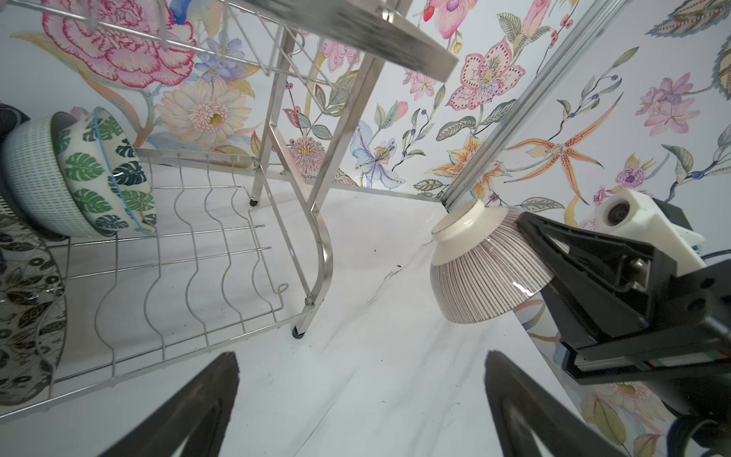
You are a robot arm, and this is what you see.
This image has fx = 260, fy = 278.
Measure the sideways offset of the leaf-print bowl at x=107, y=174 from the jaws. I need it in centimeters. 21.3 cm to the left
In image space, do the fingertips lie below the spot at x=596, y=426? no
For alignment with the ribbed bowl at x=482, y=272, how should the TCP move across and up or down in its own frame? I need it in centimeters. 8.7 cm to the right; 2.3 cm down
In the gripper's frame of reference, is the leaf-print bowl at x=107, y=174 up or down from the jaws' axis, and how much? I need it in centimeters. 2.4 cm up
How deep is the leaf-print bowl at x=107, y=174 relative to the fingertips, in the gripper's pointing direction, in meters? around 0.152 m
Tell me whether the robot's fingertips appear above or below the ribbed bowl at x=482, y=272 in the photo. below
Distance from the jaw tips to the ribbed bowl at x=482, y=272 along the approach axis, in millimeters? around 84 mm
